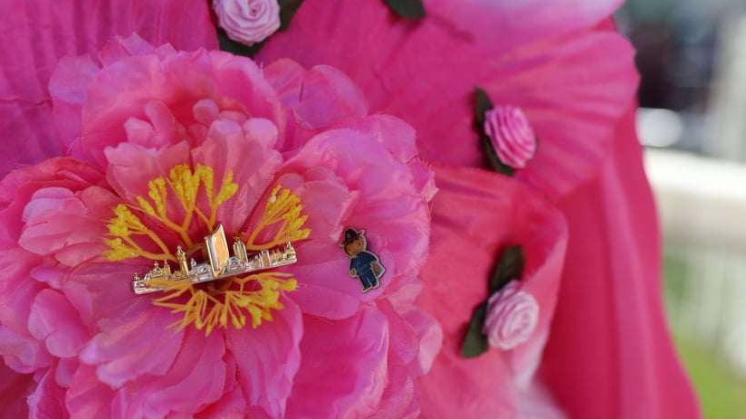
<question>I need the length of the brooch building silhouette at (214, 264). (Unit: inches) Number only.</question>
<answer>2.3</answer>
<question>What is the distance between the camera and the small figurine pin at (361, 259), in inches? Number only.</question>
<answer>18.3</answer>
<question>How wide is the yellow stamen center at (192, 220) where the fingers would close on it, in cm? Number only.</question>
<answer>7.0</answer>
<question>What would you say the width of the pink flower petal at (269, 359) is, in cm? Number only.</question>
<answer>2.5</answer>
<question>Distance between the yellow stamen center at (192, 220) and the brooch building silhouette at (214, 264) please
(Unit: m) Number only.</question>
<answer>0.025</answer>
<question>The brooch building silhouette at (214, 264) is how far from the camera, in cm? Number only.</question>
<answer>45.3</answer>
